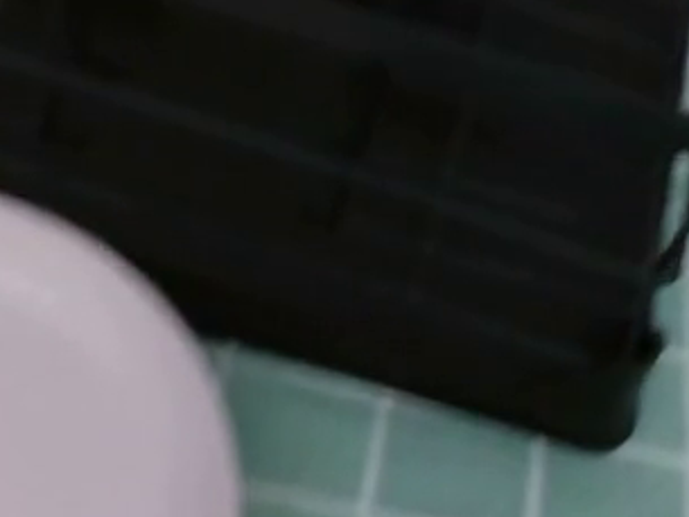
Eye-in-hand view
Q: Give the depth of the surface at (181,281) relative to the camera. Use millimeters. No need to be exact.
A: 435 millimetres
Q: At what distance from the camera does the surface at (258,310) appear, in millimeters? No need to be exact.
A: 435 millimetres
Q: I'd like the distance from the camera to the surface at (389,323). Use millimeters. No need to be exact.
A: 437 millimetres
